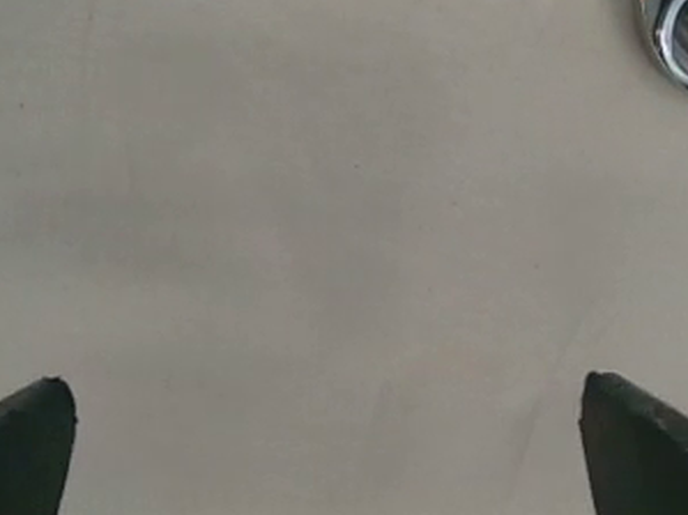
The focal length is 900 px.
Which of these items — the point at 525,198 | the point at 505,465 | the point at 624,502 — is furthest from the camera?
the point at 505,465

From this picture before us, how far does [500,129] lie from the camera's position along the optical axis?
23.8 cm

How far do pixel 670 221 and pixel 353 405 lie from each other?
0.343ft

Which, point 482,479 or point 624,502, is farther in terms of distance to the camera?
point 482,479

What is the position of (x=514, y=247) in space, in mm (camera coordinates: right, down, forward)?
(47, -3, 247)

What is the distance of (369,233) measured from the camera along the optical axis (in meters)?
0.240

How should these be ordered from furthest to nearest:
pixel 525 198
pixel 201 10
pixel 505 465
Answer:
pixel 505 465
pixel 525 198
pixel 201 10

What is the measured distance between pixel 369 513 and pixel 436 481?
0.85 inches

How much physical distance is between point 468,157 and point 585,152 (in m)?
0.034

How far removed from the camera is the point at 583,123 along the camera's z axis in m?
0.241

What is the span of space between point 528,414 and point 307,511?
0.229ft

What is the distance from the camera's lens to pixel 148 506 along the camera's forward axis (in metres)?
0.251

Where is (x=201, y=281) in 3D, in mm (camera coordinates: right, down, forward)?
(-37, 6, 236)

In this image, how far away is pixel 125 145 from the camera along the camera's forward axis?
0.734 feet

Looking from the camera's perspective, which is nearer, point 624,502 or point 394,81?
point 624,502

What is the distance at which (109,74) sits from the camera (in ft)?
0.717

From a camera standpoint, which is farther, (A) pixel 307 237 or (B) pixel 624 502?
(A) pixel 307 237

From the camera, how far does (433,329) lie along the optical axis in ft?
0.821

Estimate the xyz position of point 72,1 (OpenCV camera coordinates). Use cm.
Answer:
(-6.4, -6.1, 21.3)

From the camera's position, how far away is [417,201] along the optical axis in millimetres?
239

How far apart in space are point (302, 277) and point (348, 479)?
0.063 metres

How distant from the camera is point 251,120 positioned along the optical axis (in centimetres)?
22.7
